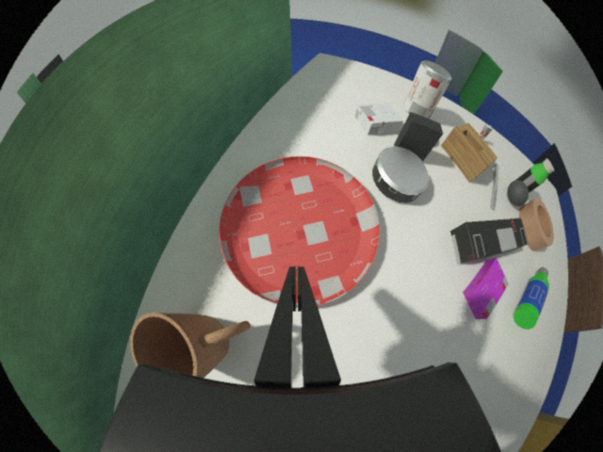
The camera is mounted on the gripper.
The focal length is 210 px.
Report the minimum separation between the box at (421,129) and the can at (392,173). 1.1 centimetres
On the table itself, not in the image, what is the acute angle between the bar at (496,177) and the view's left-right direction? 51 deg
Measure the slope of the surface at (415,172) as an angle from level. 0 deg
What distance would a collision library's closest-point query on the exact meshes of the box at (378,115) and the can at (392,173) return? 5.5 centimetres
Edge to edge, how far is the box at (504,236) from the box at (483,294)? 0.6 centimetres
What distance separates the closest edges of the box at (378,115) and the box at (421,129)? 2.9 centimetres
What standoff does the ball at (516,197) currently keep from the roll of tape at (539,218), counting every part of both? 1.4 centimetres
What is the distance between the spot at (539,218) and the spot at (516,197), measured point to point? 13.5 centimetres
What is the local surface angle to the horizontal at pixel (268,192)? 0 deg
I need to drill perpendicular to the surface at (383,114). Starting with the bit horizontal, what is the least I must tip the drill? 90 deg
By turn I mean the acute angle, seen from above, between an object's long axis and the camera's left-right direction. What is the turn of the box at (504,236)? 3 deg
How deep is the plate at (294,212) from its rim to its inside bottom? 1.8 centimetres
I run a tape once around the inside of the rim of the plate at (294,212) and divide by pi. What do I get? 19.7 centimetres
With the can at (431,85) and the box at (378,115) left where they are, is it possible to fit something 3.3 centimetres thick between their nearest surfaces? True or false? True
